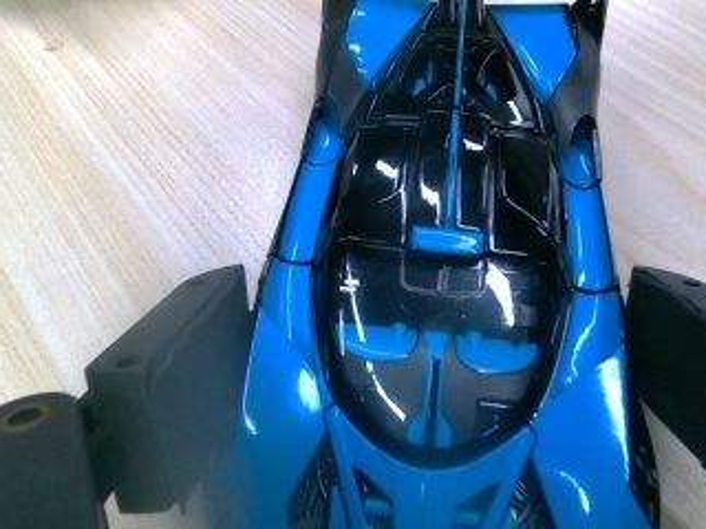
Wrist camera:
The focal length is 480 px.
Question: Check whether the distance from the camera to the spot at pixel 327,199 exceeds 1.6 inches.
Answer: Yes.

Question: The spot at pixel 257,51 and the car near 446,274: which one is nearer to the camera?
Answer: car near 446,274

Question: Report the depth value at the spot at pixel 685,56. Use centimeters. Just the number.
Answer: 14.1

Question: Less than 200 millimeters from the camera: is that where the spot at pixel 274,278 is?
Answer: Yes.

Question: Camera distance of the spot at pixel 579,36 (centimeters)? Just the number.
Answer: 10.5

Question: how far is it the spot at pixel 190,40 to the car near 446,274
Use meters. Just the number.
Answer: 0.130

